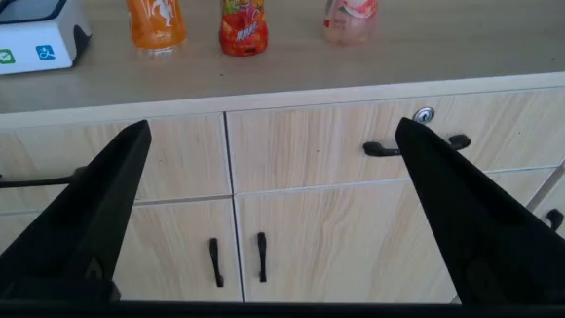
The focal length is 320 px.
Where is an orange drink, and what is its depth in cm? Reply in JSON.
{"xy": [153, 11], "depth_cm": 35.5}
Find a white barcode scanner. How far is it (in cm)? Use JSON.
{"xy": [27, 32], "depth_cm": 34.8}
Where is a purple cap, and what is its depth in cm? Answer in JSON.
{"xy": [242, 14], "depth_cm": 35.9}
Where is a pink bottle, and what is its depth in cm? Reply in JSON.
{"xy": [355, 8], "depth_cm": 38.0}
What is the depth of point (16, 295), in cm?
5.9
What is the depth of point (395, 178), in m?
0.453
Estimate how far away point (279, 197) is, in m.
0.447
